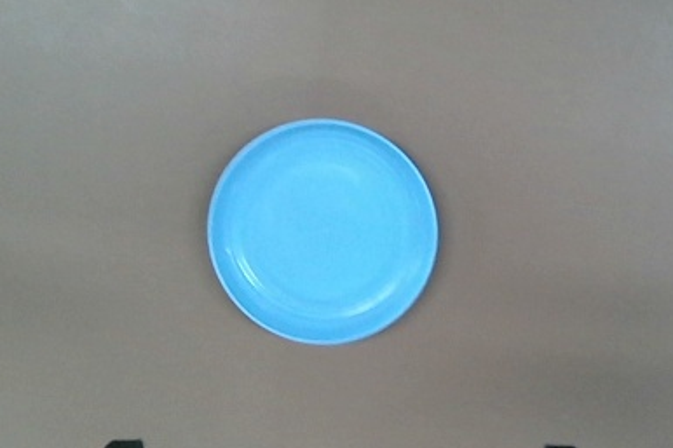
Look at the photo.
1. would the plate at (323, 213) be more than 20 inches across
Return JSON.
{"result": false}
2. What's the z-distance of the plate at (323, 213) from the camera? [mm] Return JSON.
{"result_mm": 600}
